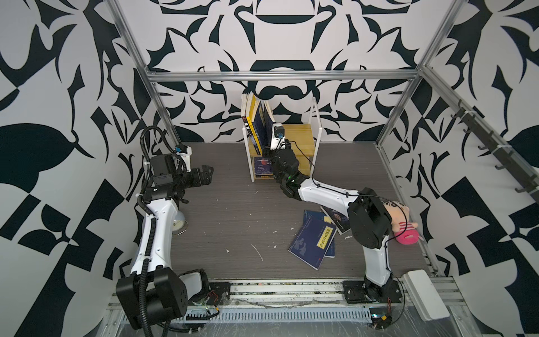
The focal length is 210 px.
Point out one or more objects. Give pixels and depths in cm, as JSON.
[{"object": "black book standing on shelf", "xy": [246, 123], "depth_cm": 77.4}]
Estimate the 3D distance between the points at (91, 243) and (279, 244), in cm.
65.4
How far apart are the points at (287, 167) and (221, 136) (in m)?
0.706
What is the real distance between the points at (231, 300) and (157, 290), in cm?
42.6
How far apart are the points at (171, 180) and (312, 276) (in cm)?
60.7
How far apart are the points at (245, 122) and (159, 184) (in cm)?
34.9
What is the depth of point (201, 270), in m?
0.686
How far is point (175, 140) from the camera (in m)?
1.238
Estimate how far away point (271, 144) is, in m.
0.734
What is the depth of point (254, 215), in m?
0.950
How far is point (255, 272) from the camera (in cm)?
80.5
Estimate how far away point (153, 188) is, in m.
0.556
